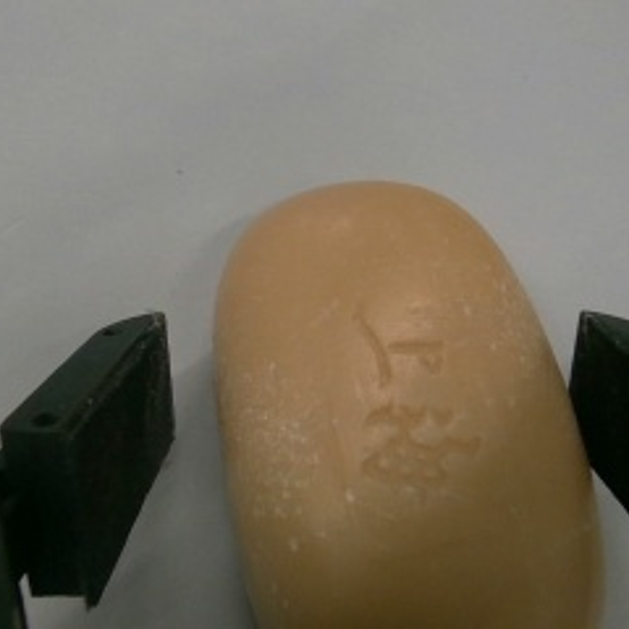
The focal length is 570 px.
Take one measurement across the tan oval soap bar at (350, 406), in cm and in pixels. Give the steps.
Actual size ≈ 5.4 cm
Edge pixels: (221, 406), (567, 406)
Size in pixels = 567 - 221 = 346 px
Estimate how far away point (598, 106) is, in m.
0.141
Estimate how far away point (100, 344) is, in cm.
8.0
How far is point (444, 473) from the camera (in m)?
0.080
